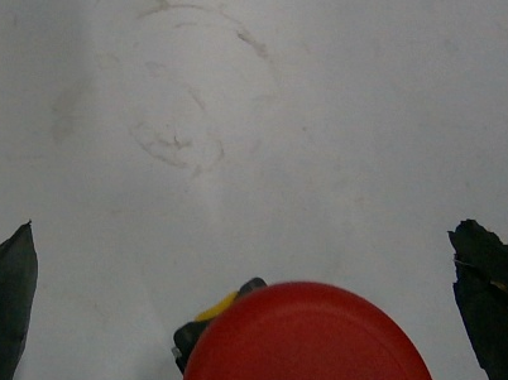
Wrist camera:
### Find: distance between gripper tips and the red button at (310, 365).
29 millimetres.

